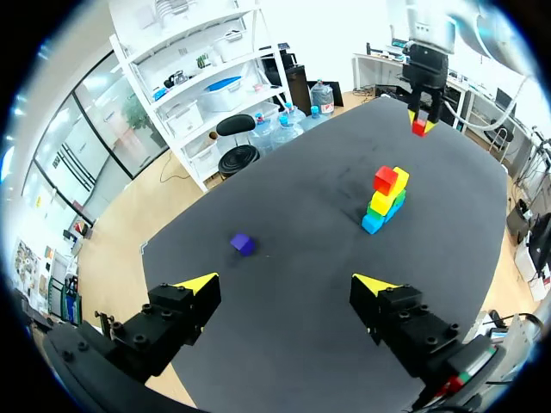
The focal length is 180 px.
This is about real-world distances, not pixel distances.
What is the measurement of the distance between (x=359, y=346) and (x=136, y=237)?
214.5 centimetres

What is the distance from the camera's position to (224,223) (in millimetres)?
404

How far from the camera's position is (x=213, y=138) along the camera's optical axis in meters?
1.326

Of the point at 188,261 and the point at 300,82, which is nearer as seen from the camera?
the point at 188,261

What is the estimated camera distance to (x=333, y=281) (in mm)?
283

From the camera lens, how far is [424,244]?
0.888 feet

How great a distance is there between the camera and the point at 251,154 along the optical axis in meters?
1.204

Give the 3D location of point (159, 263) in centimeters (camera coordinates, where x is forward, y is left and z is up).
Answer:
(37.3, 32.1, -13.8)

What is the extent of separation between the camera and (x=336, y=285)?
0.278m

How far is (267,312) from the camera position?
0.899ft

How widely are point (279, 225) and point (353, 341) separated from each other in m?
0.262

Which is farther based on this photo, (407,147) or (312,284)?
(407,147)

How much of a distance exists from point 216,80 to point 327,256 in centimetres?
181.9

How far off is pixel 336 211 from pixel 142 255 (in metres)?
0.538

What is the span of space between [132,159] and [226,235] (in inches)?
124.40

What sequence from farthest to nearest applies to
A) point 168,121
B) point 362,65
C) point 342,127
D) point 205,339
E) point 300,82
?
point 362,65
point 300,82
point 168,121
point 342,127
point 205,339

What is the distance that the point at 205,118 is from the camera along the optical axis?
130.0cm

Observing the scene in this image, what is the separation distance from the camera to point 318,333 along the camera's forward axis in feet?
0.779

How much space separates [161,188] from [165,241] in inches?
74.98

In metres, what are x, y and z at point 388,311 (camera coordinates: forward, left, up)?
(0.061, -0.046, -0.044)

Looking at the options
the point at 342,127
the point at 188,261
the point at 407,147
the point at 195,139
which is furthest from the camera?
the point at 195,139

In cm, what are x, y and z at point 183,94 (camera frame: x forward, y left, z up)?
(121.3, 91.4, 106.0)

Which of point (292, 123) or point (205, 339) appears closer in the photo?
point (205, 339)
